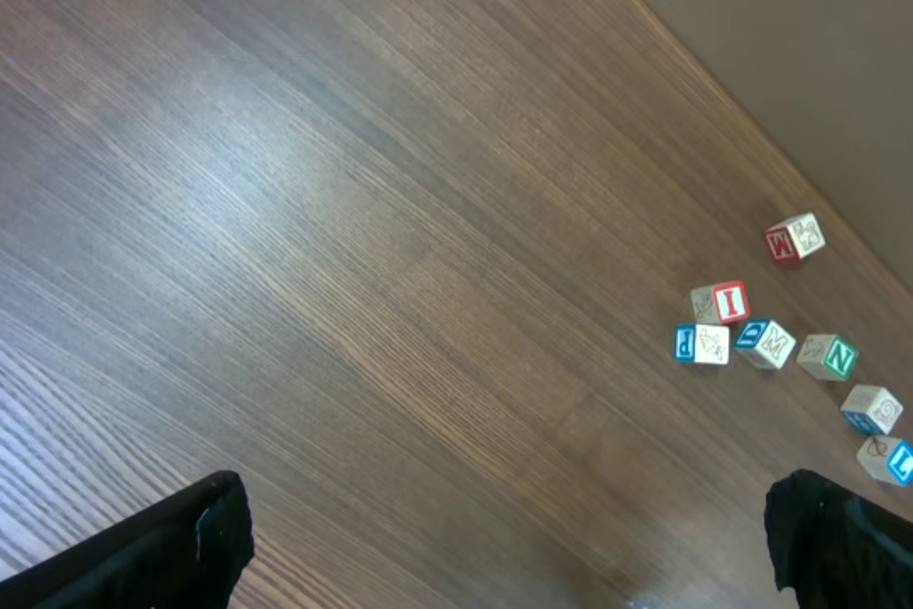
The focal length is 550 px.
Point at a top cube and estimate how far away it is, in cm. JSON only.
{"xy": [793, 237], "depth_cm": 45.9}
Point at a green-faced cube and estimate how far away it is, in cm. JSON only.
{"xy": [827, 357], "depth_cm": 46.0}
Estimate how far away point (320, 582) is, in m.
0.370
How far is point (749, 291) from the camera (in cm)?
48.0
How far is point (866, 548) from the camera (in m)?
0.073
